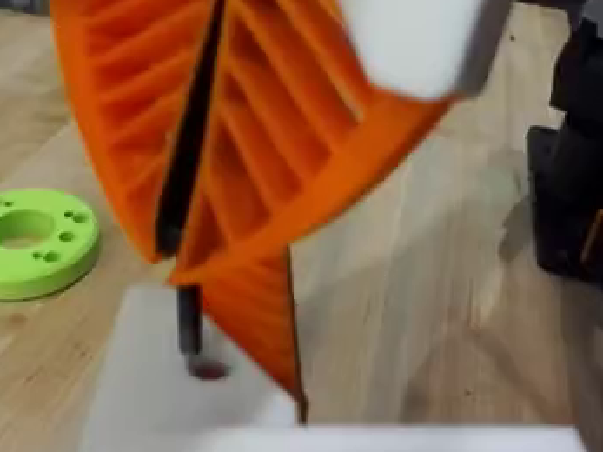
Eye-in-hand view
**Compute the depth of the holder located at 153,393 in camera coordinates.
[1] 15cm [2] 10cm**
2

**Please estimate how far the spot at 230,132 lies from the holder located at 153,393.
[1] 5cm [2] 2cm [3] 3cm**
1

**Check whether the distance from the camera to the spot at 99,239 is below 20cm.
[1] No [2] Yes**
1

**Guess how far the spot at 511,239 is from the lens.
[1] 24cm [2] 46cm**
2

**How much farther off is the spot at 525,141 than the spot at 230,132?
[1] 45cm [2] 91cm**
1

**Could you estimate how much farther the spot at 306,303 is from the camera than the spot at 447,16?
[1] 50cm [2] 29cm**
2

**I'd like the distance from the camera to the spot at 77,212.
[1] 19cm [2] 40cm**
2

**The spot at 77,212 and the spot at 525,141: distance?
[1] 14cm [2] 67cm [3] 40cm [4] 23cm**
3

